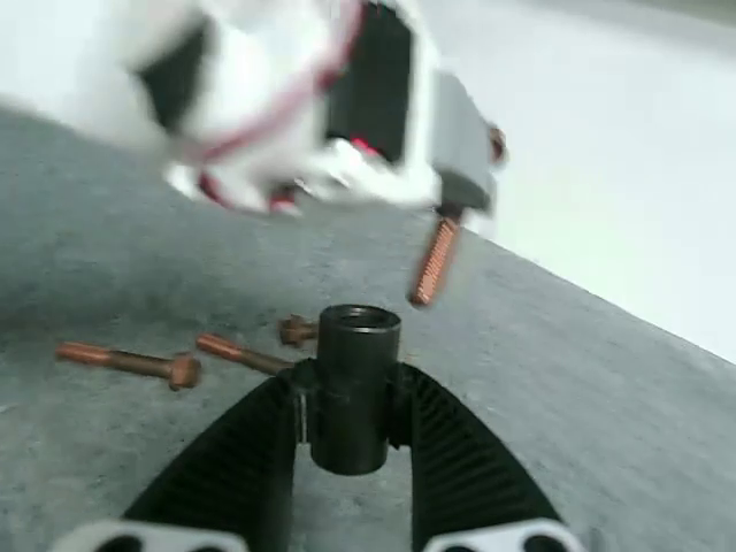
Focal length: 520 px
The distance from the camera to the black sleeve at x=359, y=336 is 4.4 in.
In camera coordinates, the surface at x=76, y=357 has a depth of 10.6 in.
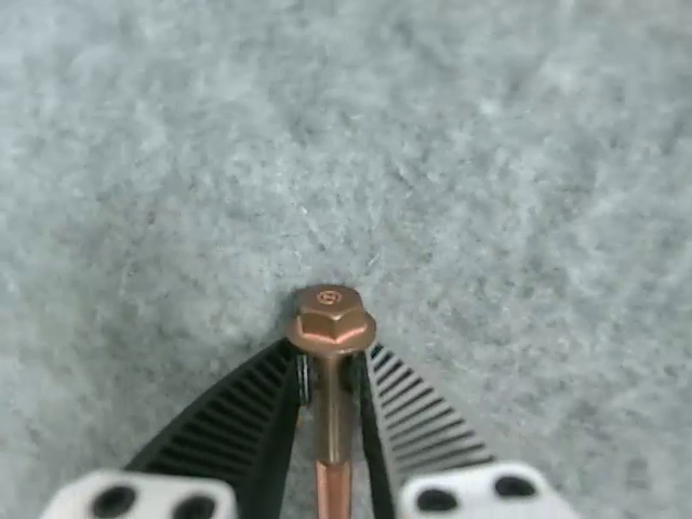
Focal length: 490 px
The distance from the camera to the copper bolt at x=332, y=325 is 4.2 in.
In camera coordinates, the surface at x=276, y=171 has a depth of 4.3 in.
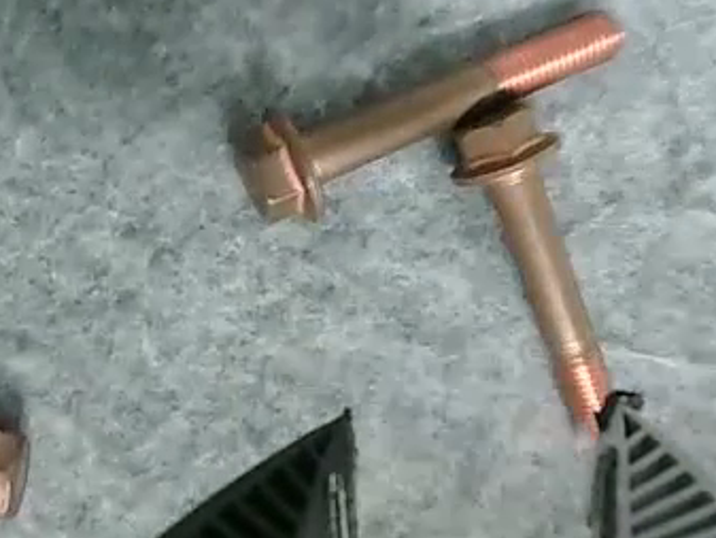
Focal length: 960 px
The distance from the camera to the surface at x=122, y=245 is 6.6 in.
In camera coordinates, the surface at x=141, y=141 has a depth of 6.5 in.
